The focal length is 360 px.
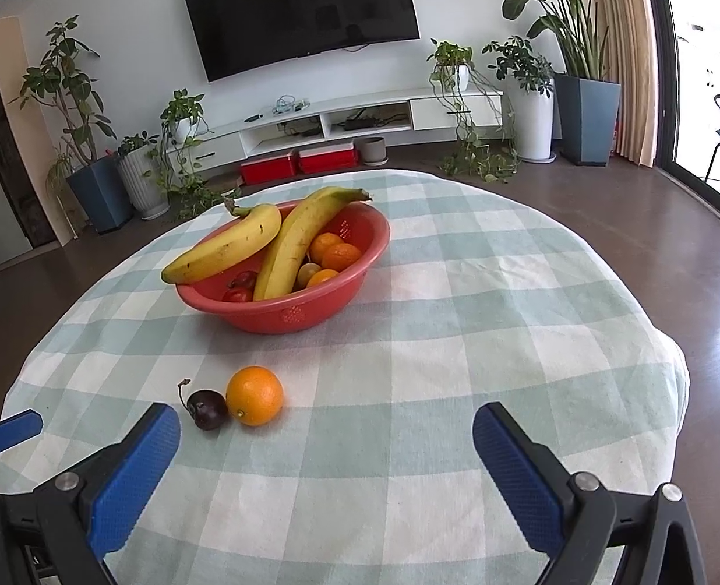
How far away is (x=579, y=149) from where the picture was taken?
1.766m

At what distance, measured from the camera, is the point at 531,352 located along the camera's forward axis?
238 millimetres

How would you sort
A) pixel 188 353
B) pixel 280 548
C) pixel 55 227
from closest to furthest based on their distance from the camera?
pixel 280 548 < pixel 188 353 < pixel 55 227

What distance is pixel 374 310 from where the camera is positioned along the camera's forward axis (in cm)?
30.4

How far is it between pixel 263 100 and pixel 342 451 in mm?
2339

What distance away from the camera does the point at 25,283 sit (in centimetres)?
188.2

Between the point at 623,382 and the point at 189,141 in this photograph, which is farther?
the point at 189,141

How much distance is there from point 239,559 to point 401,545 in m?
0.090

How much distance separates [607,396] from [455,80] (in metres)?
1.911

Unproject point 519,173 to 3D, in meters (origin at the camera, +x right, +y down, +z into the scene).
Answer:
(0.901, -0.664, 1.782)

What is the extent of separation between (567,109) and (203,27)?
229.3 cm

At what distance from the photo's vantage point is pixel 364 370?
25.3 cm

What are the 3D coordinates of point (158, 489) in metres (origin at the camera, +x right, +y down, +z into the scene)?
(-0.133, 0.134, 0.186)

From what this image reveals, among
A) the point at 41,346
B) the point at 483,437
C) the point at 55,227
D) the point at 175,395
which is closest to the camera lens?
the point at 483,437

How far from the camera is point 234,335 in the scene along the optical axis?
0.305 metres

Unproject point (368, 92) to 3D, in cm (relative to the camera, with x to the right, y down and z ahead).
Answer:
(7.9, -126.6, 201.8)

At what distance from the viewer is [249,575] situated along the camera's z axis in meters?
0.140

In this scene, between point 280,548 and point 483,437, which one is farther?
point 280,548

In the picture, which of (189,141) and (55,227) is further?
(55,227)

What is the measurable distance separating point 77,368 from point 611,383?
1.605ft

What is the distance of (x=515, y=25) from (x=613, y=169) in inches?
42.56

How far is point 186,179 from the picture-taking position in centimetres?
196.5

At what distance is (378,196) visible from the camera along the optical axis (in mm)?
504
